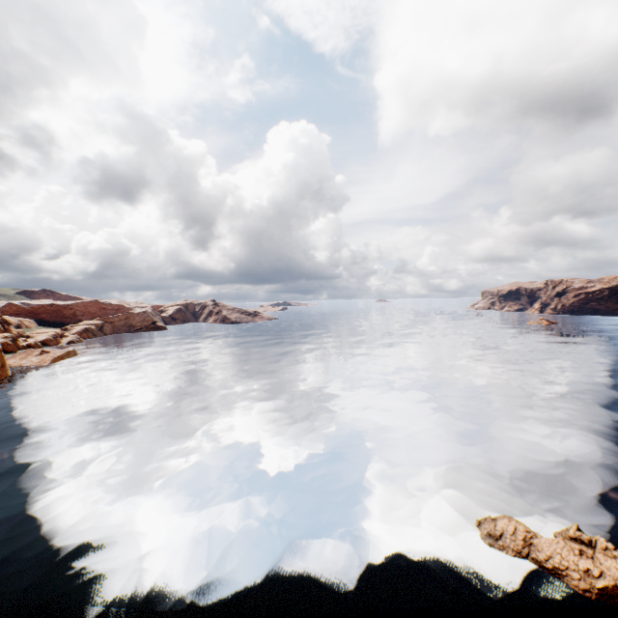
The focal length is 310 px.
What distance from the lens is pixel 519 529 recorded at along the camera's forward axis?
14.5m

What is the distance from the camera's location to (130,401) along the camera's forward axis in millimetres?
36156

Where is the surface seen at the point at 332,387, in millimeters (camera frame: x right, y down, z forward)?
(3000, 9981, 39188)

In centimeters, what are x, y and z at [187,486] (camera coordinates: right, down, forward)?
(-770, 1125, 1962)

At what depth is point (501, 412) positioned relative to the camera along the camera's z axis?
2978 cm

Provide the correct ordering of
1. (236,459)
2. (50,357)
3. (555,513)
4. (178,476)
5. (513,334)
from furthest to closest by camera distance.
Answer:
(513,334) > (50,357) > (236,459) > (178,476) > (555,513)

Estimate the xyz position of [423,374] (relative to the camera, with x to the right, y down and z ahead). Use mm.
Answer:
(16375, 9327, 44219)

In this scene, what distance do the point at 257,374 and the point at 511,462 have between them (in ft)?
110

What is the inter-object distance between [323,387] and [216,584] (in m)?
27.1

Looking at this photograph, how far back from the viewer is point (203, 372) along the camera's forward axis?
161 feet

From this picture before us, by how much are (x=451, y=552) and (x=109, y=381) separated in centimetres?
4689

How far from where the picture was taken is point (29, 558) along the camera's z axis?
14.4 metres

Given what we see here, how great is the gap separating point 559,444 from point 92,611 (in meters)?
29.7

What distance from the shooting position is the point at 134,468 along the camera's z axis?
21797 mm

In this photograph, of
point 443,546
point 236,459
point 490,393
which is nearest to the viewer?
point 443,546

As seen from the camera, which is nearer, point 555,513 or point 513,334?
point 555,513

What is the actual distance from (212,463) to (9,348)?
76.2 m

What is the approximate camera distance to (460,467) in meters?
20.7

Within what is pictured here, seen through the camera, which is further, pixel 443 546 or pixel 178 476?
pixel 178 476

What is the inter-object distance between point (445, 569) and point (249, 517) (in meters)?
9.71

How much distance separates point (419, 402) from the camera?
3322cm

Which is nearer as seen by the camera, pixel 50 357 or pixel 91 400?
pixel 91 400

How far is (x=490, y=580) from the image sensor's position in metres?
12.7
